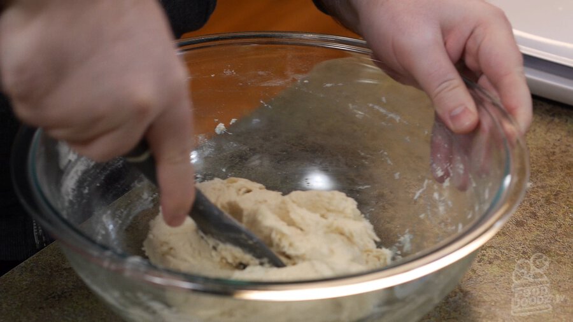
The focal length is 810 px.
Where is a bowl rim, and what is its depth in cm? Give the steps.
Pixel: (282, 287)
Opposite edges: (26, 207), (515, 207)
Size in the image = 515 - 26 = 489 px
Actual size ≈ 25.9 cm
Depth = focal length · actual size / size in the image = 810 · 25.9 / 489 = 42.9 cm
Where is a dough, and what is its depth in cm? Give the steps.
Pixel: (281, 227)
Opposite edges: (147, 237), (374, 235)
Size in the image = √((374 - 147)² + (237 - 235)²) = 227 px
Actual size ≈ 15.5 cm
Depth = focal length · actual size / size in the image = 810 · 15.5 / 227 = 55.3 cm
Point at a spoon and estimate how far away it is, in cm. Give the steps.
Pixel: (209, 213)
Opposite edges: (130, 152), (282, 266)
Size in the image = √((282 - 130)² + (266 - 152)²) = 190 px
Actual size ≈ 12.2 cm
Depth = focal length · actual size / size in the image = 810 · 12.2 / 190 = 52.0 cm
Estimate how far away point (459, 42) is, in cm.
59.0
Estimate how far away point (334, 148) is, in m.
0.639
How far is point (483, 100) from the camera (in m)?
0.547
